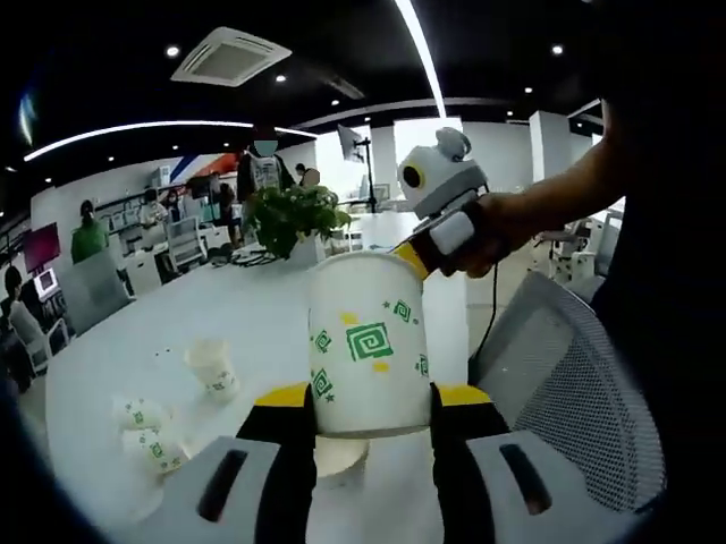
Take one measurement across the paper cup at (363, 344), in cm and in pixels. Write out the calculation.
Actual size ~ 5.1 cm
Edge pixels: (310, 349), (424, 339)
Size in pixels = sqrt((424 - 310)**2 + (349 - 339)**2) = 114 px
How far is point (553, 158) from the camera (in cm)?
318.0
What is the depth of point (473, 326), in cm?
172.0
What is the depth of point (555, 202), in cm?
18.8
